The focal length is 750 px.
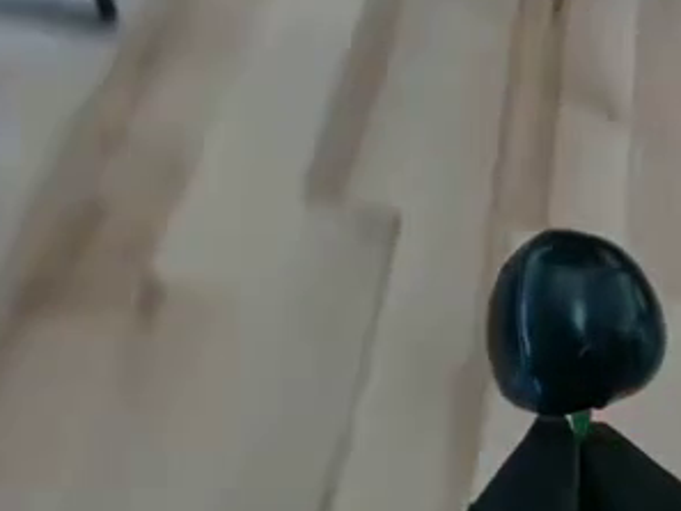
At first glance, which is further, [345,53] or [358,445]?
[345,53]

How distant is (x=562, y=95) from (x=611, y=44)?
1.66 inches

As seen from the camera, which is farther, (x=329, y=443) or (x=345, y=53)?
(x=345, y=53)

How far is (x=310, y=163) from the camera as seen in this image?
0.32 metres

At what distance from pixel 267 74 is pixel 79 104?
0.08 m

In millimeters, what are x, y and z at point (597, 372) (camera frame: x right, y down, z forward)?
(31, 14, 87)

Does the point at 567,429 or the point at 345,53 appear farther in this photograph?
the point at 345,53

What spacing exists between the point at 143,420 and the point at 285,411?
0.05m

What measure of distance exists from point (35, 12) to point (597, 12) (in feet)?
0.85

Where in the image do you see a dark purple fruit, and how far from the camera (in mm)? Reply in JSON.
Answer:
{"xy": [572, 324], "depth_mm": 87}

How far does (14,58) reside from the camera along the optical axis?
0.37 metres

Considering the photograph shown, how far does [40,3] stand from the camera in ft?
1.27

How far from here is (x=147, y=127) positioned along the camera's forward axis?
338mm

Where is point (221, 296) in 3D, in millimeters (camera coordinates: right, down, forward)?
(-42, 16, 286)

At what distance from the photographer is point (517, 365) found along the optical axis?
3.57 inches

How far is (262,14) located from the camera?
37.1cm

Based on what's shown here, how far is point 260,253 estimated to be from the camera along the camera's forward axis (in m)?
0.29

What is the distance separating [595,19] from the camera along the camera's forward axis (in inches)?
13.81
